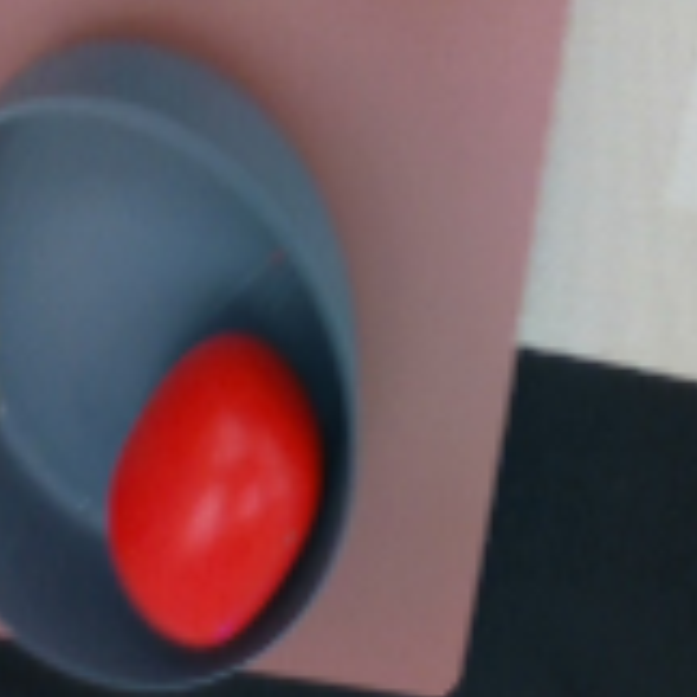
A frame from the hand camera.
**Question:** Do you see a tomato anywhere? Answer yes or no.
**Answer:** Yes

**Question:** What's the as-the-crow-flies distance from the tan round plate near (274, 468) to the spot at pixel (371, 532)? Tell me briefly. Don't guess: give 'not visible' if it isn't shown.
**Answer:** not visible

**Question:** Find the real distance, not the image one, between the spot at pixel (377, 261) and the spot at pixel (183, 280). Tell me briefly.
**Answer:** approx 6.2 centimetres

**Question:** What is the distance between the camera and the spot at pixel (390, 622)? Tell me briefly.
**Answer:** Depth: 28.6 centimetres.

